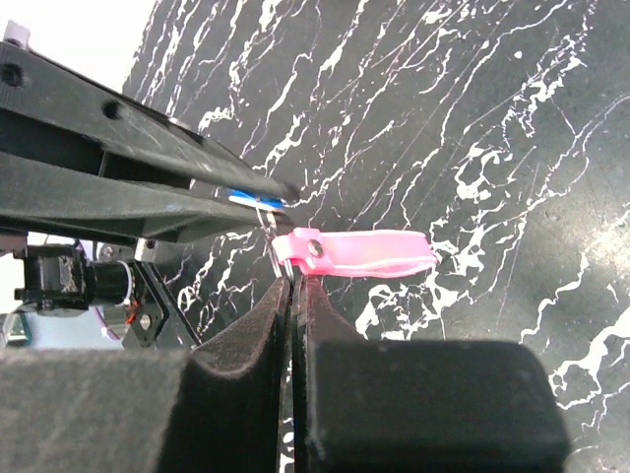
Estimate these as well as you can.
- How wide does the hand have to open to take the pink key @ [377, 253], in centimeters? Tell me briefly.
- The breadth of the pink key @ [377, 253] is about 1.9 cm.
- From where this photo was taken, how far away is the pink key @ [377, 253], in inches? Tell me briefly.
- Along the camera's viewing axis, the pink key @ [377, 253] is 6.6 in out.
